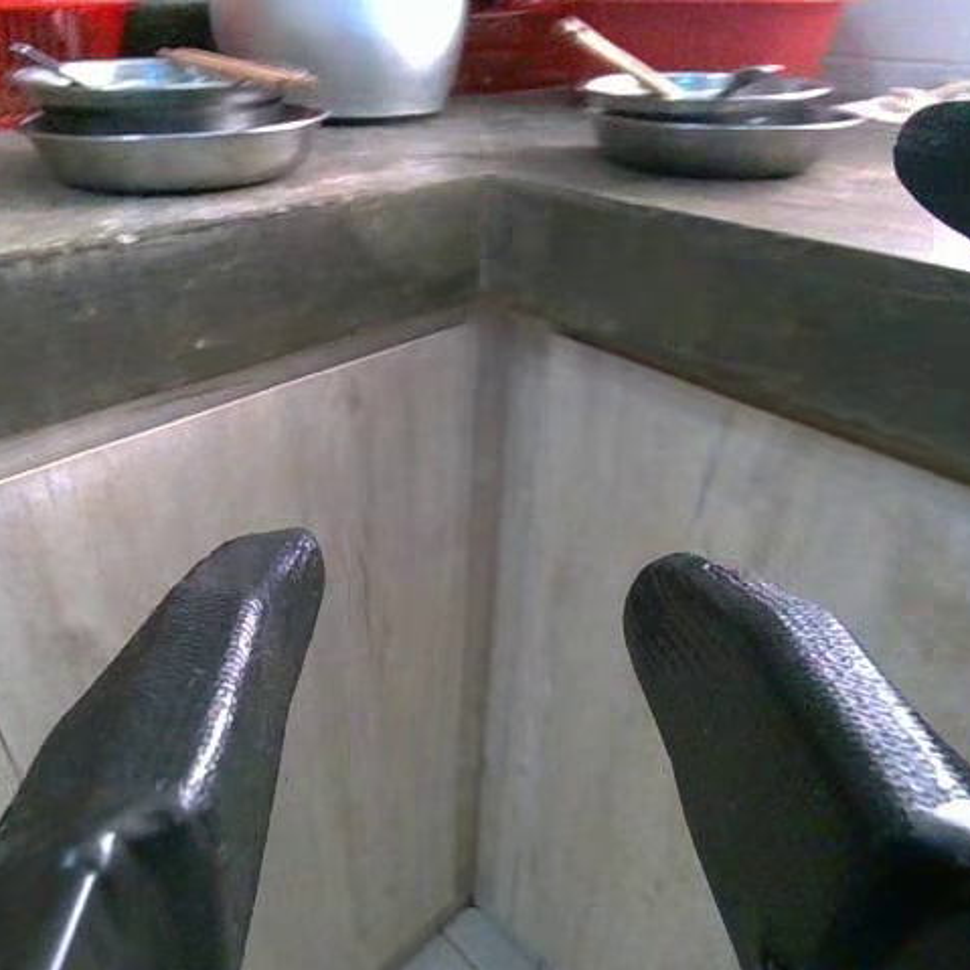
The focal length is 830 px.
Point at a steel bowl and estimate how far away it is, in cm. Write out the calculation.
Position in the image: (776, 146)
Endpoints: (601, 146), (829, 142)
Span in pixels = sqrt((829 - 601)**2 + (146 - 142)**2) = 228 px
Real span ~ 13.0 cm
Depth = focal length * real span / span in pixels = 830 * 13.0 / 228 = 47.3 cm
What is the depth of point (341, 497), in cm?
52.1
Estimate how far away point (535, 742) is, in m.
0.732
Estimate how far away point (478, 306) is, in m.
0.537
